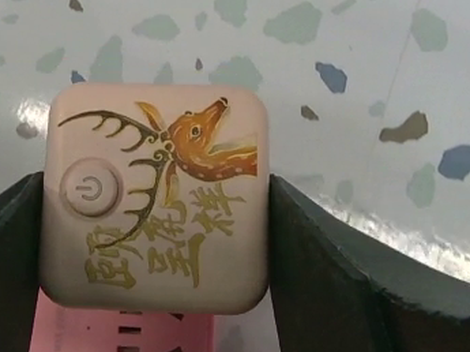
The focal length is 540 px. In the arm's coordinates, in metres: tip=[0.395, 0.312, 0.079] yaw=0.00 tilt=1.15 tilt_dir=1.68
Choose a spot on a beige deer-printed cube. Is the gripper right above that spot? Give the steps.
Beige deer-printed cube: pixel (158, 168)
Spot straight below the gripper: (154, 190)
Error right in the image ≈ 0.006 m
Error up in the image ≈ 0.002 m
Image right, in the arm's axes = (cos(yaw), sin(yaw)) = (cos(0.00), sin(0.00)) = (1.000, 0.000)
Image up, in the arm's axes = (-sin(yaw), cos(yaw)) = (0.000, 1.000)
Move = error right × image right + error up × image up = 0.006 × (1.000, 0.000) + 0.002 × (0.000, 1.000) = (0.006, 0.002) m
Goal = tip + move = (0.395, 0.312) + (0.006, 0.002) = (0.401, 0.314) m
Distance to move = √(0.006² + 0.002²) = 0.006 m
Lined up (within 0.02 m)? 0.006 < 0.02, so yes
